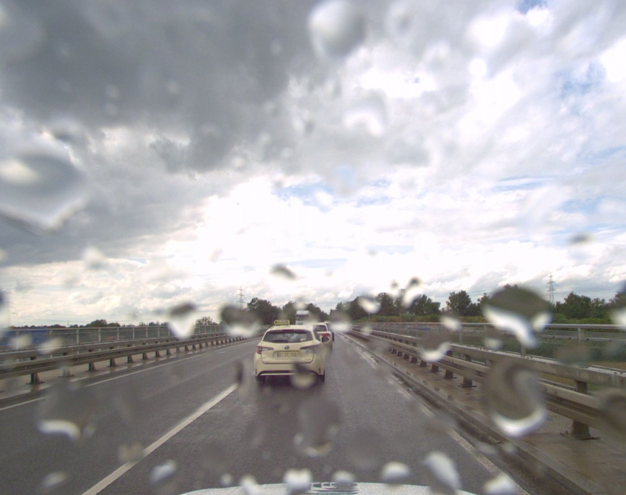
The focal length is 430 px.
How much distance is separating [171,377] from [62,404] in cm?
386

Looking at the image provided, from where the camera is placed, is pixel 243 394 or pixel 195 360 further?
pixel 195 360

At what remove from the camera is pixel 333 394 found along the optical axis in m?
8.52

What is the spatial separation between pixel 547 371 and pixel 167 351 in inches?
794

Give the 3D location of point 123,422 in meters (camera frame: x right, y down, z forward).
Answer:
(-2.91, 2.65, 6.34)

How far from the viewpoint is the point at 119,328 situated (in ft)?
71.5

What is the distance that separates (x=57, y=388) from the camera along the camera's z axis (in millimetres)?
9973

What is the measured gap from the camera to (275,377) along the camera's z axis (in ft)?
32.1

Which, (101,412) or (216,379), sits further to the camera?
(216,379)

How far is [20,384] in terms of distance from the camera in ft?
33.9

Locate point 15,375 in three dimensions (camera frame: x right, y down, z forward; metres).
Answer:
(-6.64, 2.84, 9.40)

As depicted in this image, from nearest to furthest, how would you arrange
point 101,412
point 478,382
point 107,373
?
point 101,412, point 478,382, point 107,373

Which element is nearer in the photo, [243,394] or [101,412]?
[101,412]

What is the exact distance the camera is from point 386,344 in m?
17.9

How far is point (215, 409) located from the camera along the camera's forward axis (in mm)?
7154

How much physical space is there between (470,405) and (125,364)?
12806 mm

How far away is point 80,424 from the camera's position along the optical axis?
20.8ft

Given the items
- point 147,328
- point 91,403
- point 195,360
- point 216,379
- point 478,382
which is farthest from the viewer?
point 147,328

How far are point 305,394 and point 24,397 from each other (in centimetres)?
586

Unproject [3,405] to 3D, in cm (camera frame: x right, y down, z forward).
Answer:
(-588, 297, 792)

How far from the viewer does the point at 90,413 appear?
7200 millimetres

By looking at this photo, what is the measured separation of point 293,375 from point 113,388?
4.34m

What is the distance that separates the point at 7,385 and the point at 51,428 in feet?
18.1
